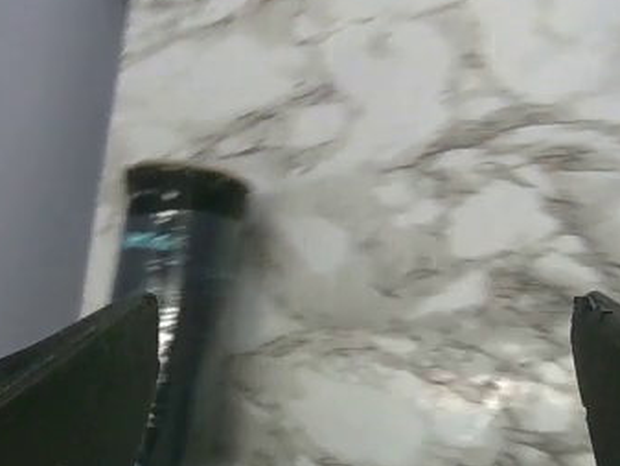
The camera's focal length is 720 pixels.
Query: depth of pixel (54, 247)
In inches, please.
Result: 19.3
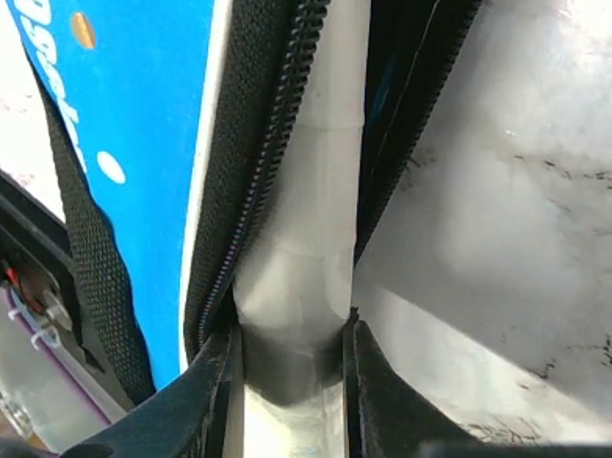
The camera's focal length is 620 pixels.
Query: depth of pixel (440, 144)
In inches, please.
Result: 5.0
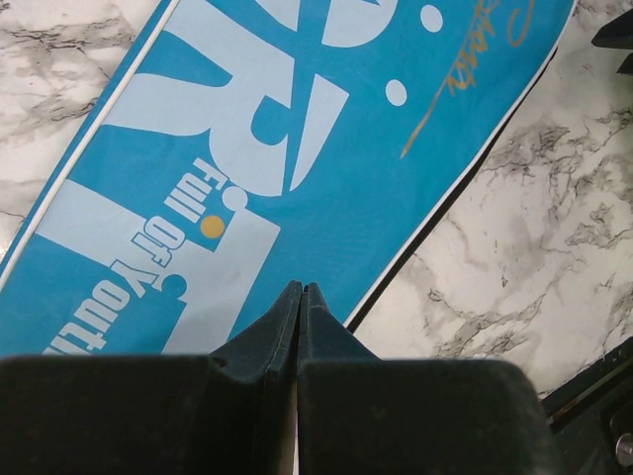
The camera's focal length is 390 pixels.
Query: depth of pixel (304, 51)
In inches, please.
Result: 8.6
